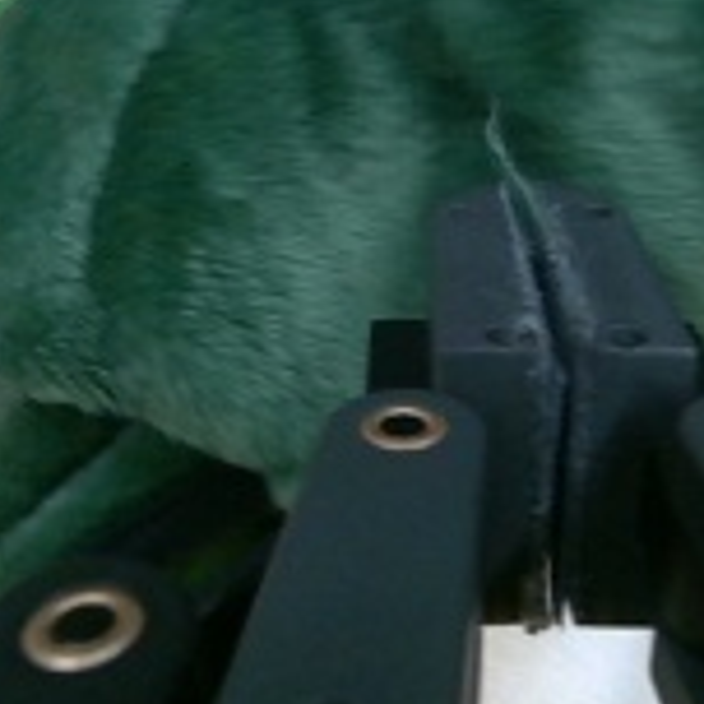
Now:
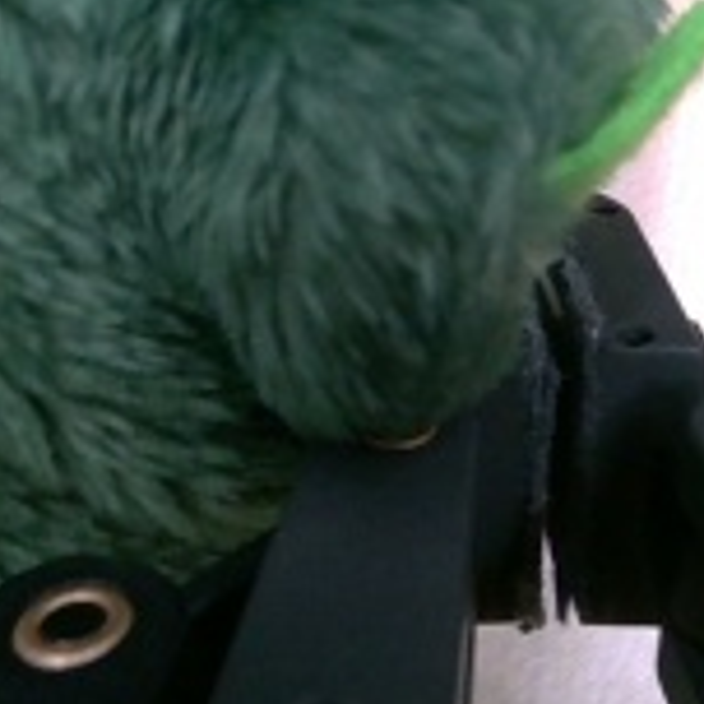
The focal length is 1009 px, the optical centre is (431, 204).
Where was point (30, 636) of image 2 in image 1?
on the gripper
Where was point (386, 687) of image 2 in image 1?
on the gripper
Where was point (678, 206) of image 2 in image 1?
out of view
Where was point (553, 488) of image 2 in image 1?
on the gripper
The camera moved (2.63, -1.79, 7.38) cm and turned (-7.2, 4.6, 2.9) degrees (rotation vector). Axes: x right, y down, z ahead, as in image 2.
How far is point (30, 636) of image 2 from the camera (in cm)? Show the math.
Match in image 1: it moves with the camera, so can't triangulate
Estimated depth ≈ 5.5 cm
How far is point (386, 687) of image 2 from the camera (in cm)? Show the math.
Match in image 1: it moves with the camera, so can't triangulate
Estimated depth ≈ 5.0 cm
